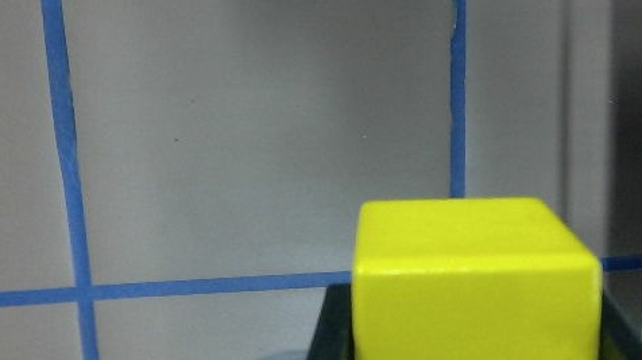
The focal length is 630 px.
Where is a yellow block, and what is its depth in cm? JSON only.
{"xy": [478, 290], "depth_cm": 12.9}
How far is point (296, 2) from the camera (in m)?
0.390
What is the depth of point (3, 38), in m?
0.375
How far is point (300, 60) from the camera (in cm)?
39.7
